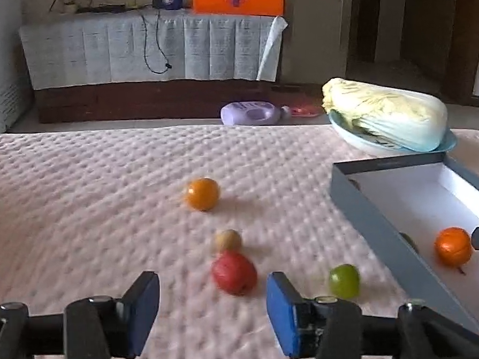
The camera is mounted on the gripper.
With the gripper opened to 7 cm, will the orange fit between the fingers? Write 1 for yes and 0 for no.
1
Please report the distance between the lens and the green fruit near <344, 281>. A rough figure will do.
30 cm
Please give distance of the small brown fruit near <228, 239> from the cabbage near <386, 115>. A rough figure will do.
33 cm
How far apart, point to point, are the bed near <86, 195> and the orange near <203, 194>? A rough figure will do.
13 cm
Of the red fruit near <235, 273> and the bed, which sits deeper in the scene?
the bed
